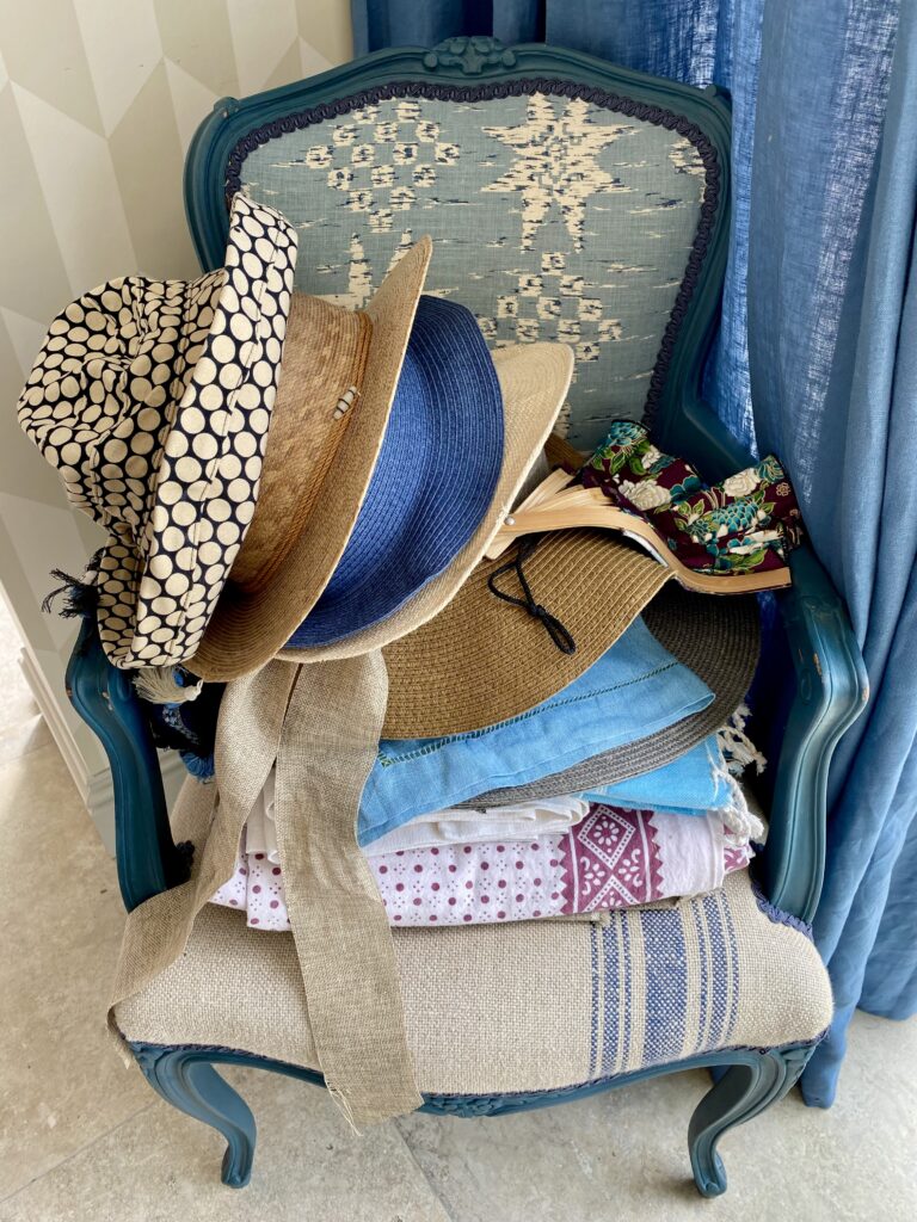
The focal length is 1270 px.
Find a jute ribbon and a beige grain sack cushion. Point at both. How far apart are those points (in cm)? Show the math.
Jute ribbon: at (343, 888), depth ~ 100.9 cm
Beige grain sack cushion: at (521, 994), depth ~ 101.0 cm
Offset in the image plane ~ 16.5 cm
Depth offset = 101.0 - 100.9 = 0.1 cm
Distance = sqrt(offset in the image plane**2 + depth offset**2) = sqrt(16.5**2 + 0.1**2) = 16.5 cm
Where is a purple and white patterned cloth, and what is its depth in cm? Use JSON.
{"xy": [523, 874], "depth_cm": 103.1}
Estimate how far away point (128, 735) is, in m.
1.022
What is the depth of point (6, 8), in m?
1.138
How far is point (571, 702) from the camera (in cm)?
103.0
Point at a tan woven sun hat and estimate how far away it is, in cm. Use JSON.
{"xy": [312, 464], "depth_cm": 94.1}
